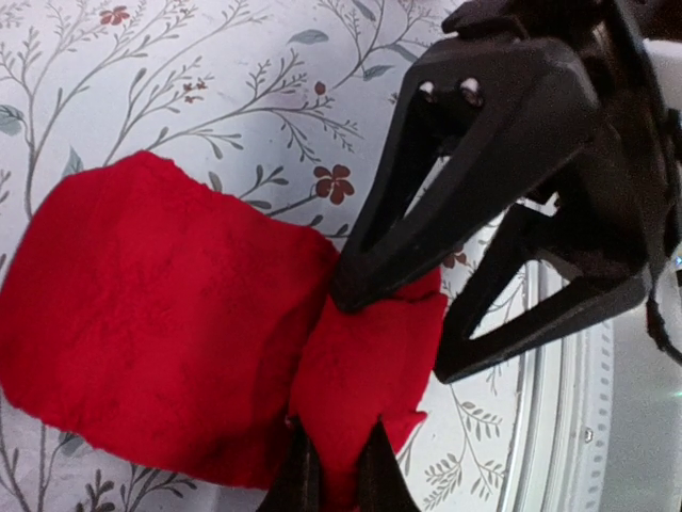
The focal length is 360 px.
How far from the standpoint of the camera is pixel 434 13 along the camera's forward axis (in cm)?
23.6

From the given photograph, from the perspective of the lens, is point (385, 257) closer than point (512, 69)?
No

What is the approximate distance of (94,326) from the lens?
0.249 feet

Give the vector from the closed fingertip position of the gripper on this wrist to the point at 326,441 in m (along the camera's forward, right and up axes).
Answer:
(-0.020, -0.003, 0.009)

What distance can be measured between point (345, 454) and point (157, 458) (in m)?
0.049

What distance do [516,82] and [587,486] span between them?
0.253 meters

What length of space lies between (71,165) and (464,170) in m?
0.115

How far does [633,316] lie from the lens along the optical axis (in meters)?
0.261

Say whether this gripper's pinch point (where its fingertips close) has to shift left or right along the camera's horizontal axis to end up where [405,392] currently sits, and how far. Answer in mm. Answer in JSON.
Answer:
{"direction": "right", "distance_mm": 17}

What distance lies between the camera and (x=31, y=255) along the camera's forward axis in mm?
72

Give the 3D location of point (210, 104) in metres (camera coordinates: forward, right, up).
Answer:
(0.124, -0.048, 0.055)

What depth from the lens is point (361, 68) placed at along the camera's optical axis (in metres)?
0.170

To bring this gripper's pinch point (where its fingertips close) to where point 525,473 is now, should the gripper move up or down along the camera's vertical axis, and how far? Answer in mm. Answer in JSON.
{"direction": "down", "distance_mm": 62}

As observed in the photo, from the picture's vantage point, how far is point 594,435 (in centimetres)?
18.1

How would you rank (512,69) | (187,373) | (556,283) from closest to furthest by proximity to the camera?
1. (512,69)
2. (187,373)
3. (556,283)

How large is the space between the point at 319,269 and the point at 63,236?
0.076m

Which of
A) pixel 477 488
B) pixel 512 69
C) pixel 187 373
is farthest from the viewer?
pixel 477 488

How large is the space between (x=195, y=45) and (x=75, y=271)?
106mm

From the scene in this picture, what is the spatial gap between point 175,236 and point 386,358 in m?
0.066

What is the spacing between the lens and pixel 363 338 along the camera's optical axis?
0.290ft

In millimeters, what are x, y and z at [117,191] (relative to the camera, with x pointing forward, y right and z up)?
(87, -61, 16)

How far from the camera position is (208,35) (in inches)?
5.22

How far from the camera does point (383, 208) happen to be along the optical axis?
3.98 inches

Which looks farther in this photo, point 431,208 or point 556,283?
point 556,283

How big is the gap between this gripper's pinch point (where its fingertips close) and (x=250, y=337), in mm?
37

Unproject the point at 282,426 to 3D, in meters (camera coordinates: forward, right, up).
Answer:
(0.095, -0.016, -0.050)

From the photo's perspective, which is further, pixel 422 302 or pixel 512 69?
pixel 422 302
